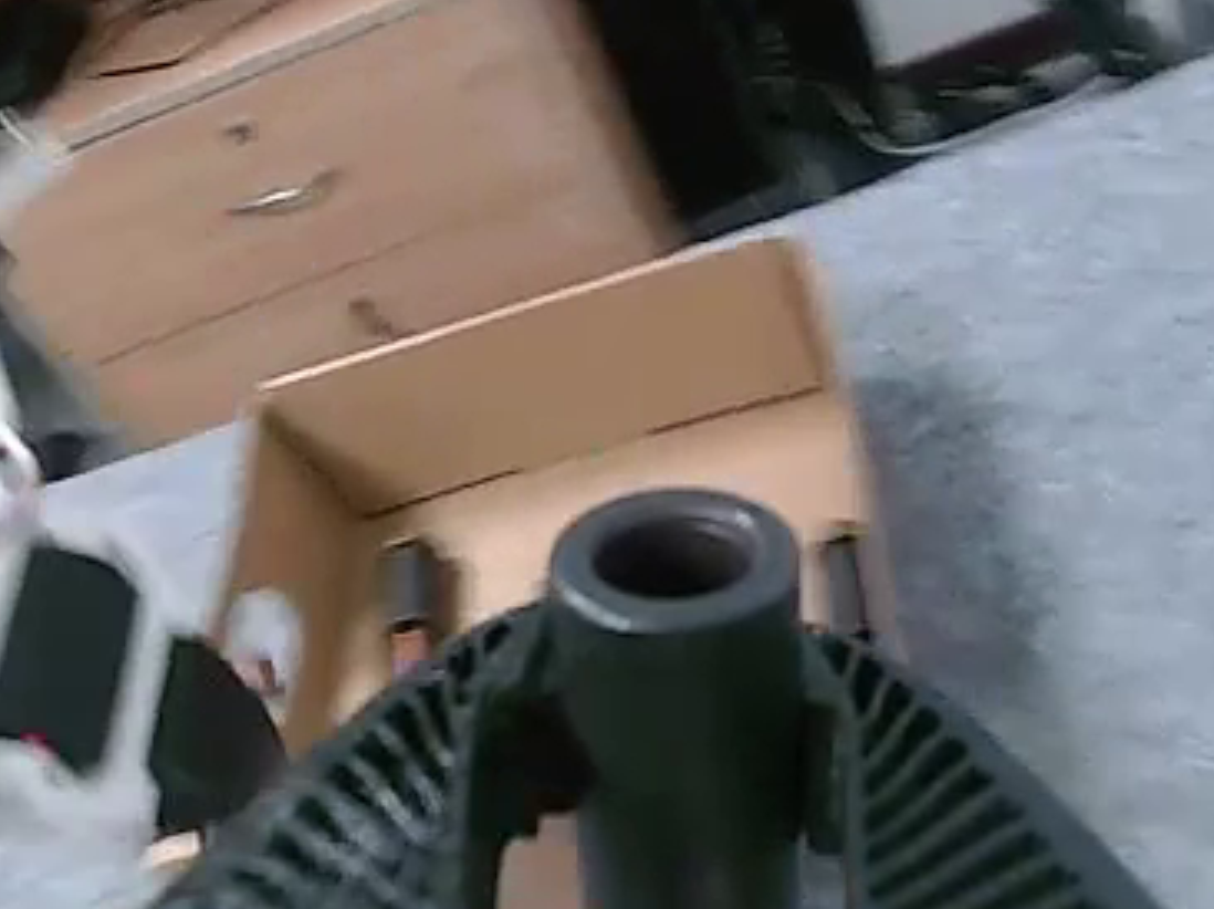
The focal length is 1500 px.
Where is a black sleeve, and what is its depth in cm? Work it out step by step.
Location: (681, 721)
Edges: (579, 742), (808, 726)
Size in the image = √((808 - 579)² + (742 - 726)²) = 230 px
Real size ≈ 1.8 cm
Depth = focal length × real size / size in the image = 1500 × 1.8 / 230 = 11.7 cm
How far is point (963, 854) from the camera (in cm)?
9.7
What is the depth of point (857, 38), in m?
1.689
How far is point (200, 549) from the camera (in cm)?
56.6
